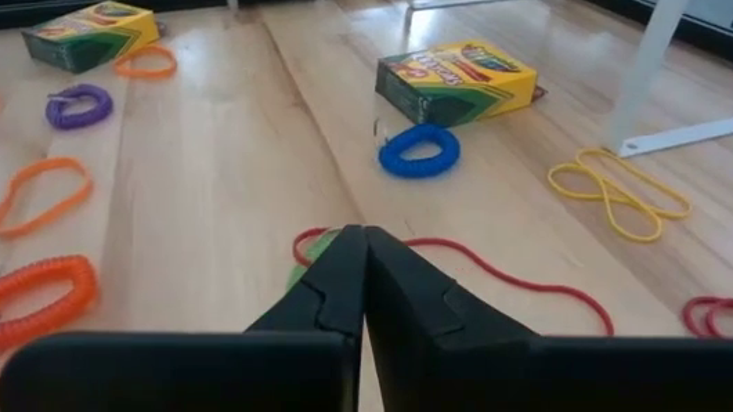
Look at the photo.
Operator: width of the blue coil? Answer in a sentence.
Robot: I'd estimate 2.0 inches.
